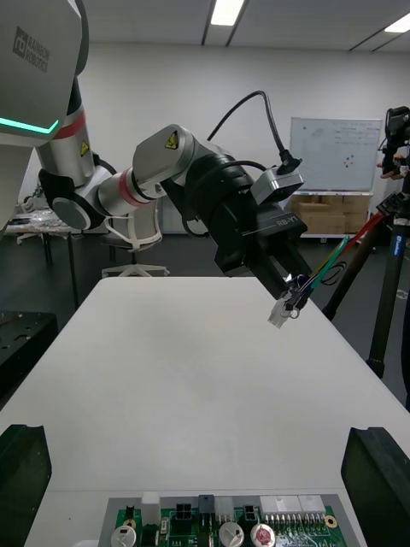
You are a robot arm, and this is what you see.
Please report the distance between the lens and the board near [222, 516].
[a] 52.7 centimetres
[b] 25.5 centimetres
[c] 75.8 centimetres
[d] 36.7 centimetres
b
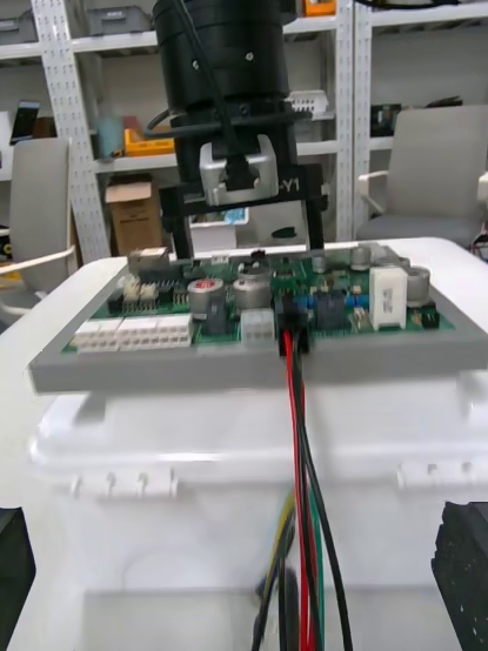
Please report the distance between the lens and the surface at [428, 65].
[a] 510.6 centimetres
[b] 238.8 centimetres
b
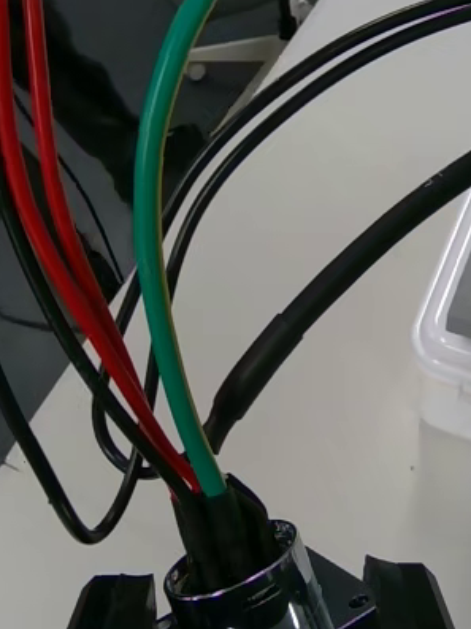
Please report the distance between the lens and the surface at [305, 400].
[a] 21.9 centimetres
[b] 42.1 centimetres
b
